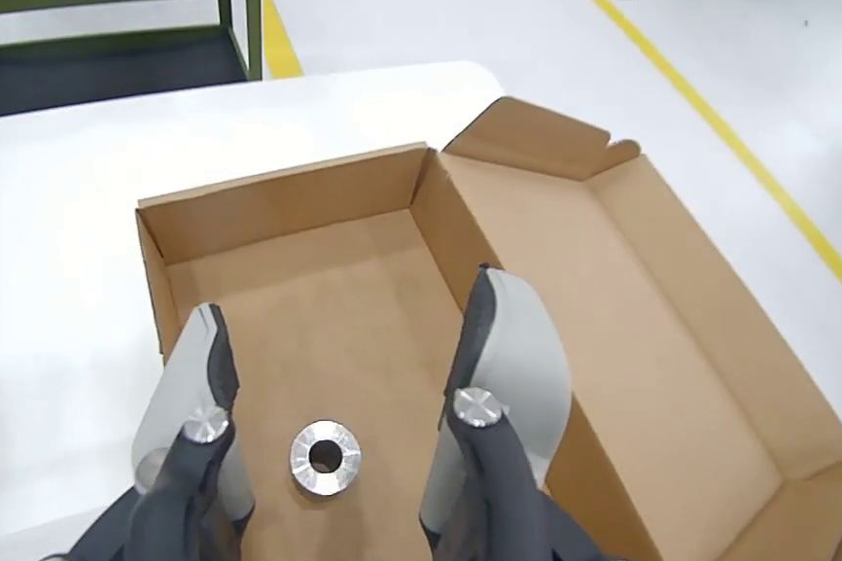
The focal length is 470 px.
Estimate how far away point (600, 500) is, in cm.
25.6
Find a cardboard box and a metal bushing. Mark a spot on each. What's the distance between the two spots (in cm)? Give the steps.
Cardboard box: at (706, 461), depth ~ 28.9 cm
Metal bushing: at (325, 457), depth ~ 29.1 cm
Difference in the image plane ~ 24.7 cm
Depth difference = 29.1 - 28.9 = 0.2 cm
Straight-line distance = sqrt(difference in the image plane**2 + depth difference**2) = sqrt(24.7**2 + 0.2**2) = 24.7 cm
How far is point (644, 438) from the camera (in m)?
0.267
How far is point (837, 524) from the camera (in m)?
0.236
